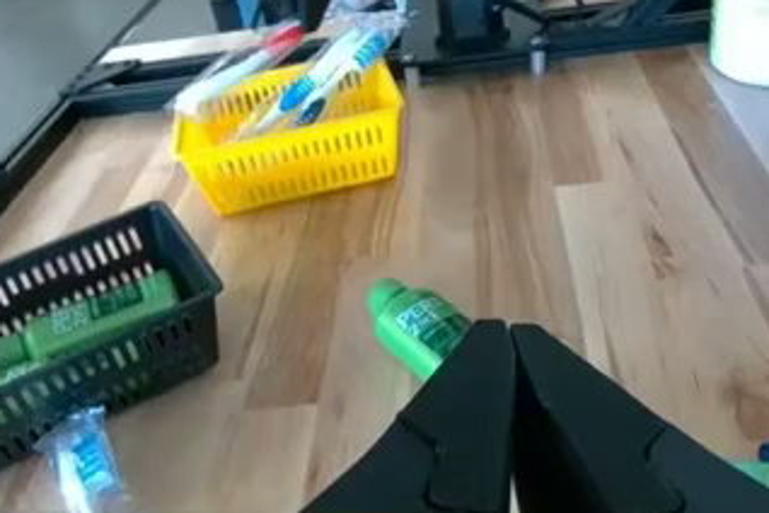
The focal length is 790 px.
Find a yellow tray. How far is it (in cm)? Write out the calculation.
Position in the image: (301, 160)
Endpoints: (177, 159), (401, 107)
Size in pixels = √((401 − 177)² + (159 − 107)²) = 230 px
Actual size ≈ 14.8 cm
Depth = focal length × actual size ÷ size in pixels = 790 × 14.8 ÷ 230 = 50.8 cm
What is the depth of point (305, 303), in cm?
45.0
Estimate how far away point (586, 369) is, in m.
0.09
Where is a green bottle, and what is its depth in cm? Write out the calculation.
Position in the image: (419, 325)
Endpoints: (387, 347), (432, 294)
Size in pixels = √((432 − 387)² + (347 − 294)²) = 70 px
Actual size ≈ 3.5 cm
Depth = focal length × actual size ÷ size in pixels = 790 × 3.5 ÷ 70 = 39.5 cm
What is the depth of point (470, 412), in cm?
7.7
